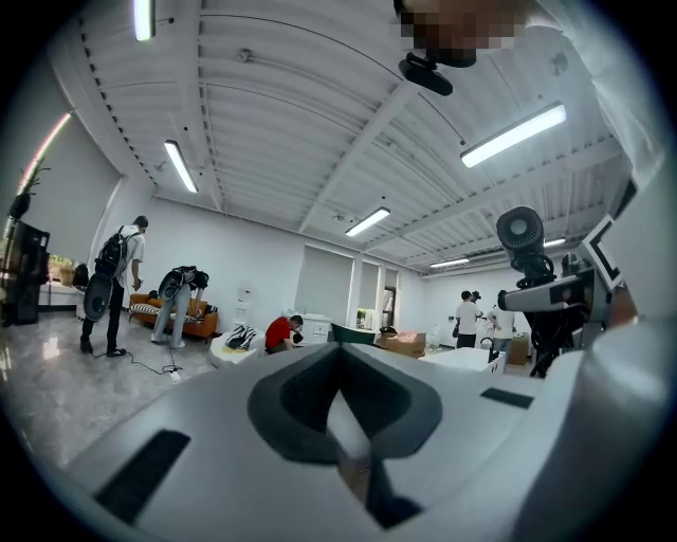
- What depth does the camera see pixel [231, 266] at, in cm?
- 308.8 centimeters
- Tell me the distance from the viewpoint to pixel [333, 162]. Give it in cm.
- 186.8 centimeters
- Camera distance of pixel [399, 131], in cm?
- 130.1 centimeters
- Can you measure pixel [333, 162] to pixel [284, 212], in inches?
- 69.0 inches
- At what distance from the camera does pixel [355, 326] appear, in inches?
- 164.9 inches
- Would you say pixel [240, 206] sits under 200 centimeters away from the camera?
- no
